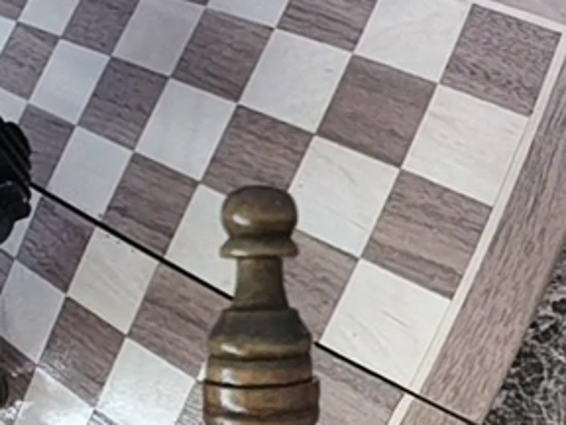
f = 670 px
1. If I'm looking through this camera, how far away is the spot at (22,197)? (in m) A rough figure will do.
Approx. 0.15 m
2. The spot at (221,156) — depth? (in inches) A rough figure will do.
Approx. 9 in
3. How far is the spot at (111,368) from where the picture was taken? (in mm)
Approx. 225 mm
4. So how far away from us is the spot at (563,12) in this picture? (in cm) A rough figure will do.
Approx. 19 cm
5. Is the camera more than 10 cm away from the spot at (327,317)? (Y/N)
Y
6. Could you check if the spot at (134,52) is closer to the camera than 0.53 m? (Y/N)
Y
